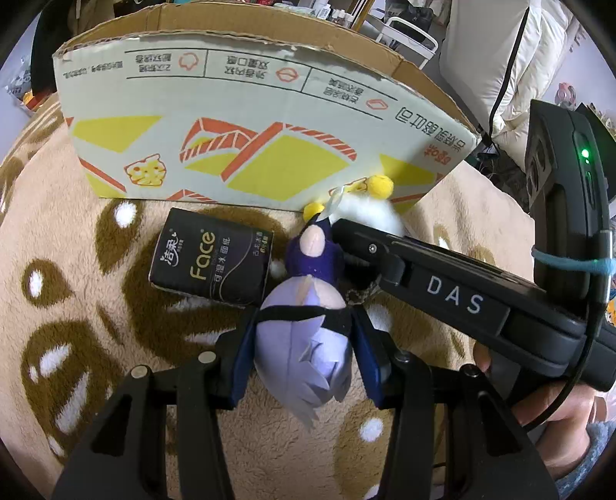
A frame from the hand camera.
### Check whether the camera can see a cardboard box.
yes

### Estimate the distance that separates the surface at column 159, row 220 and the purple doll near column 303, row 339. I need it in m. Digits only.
0.118

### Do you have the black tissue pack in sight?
yes

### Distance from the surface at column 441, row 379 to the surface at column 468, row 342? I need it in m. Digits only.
0.180

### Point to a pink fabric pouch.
pink fabric pouch not found

